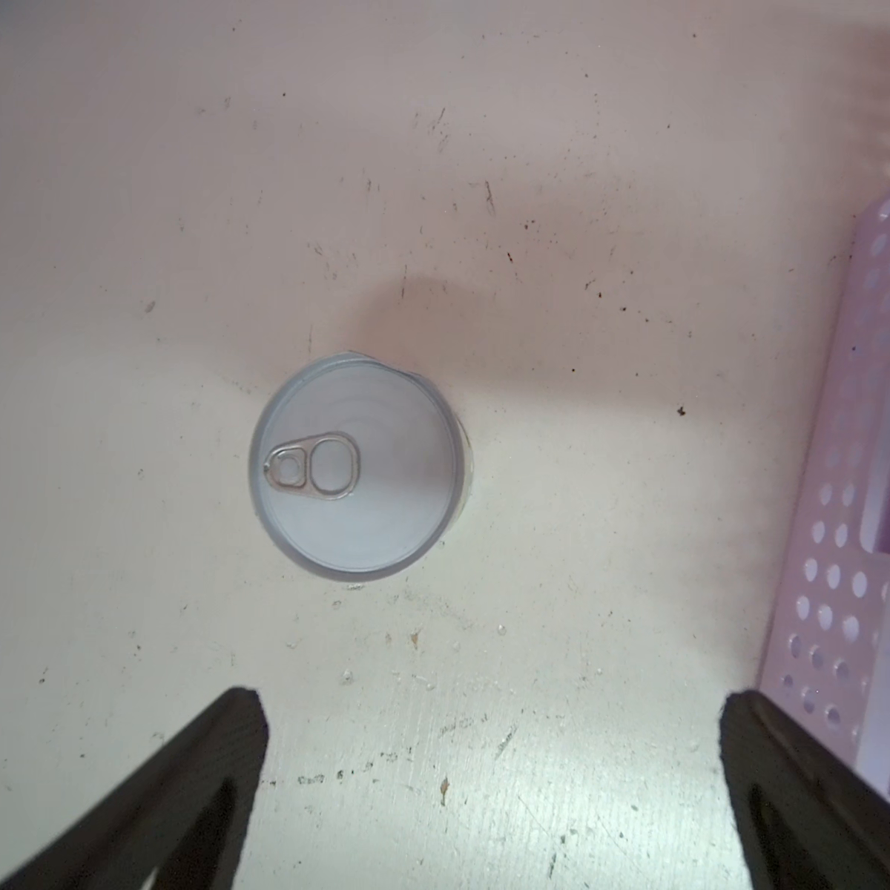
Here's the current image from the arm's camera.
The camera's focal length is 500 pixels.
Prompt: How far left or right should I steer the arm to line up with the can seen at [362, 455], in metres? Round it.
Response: 0.04 left

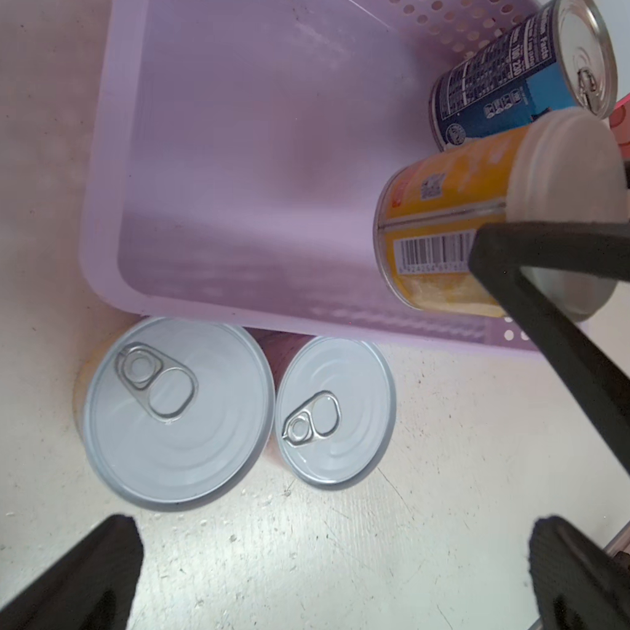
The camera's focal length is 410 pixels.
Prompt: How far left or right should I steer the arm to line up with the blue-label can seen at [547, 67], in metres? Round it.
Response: 0.14 right

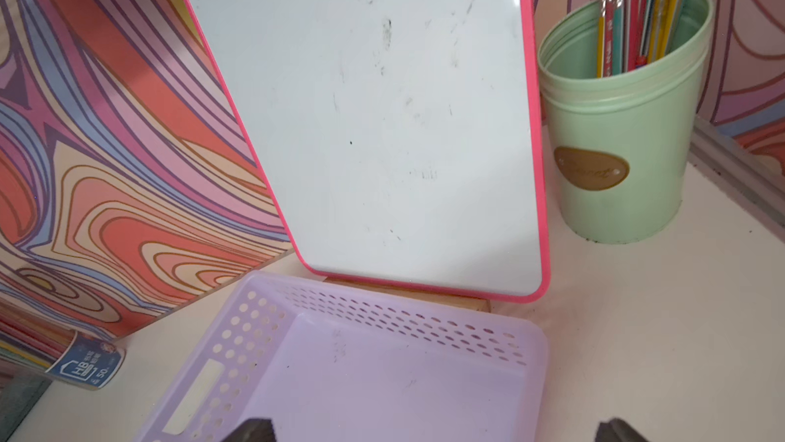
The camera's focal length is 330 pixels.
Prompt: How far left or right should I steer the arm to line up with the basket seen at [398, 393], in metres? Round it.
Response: 0.04 left

